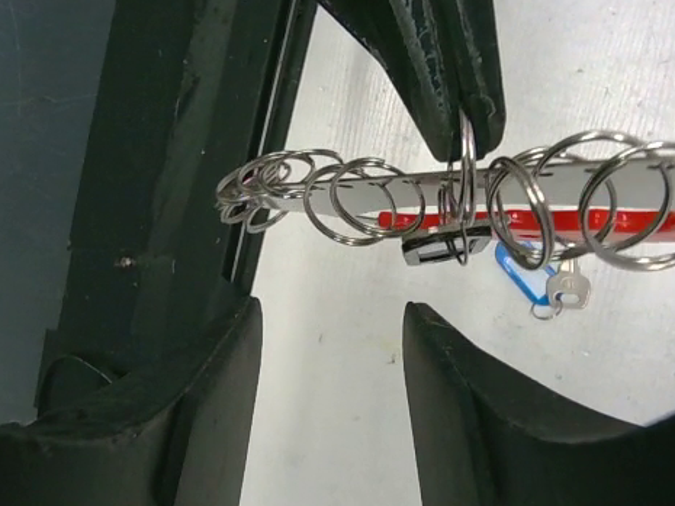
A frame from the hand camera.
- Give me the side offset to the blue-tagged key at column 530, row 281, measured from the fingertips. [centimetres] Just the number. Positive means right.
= +11.6
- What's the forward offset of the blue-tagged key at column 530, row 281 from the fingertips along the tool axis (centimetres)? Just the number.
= 12.2
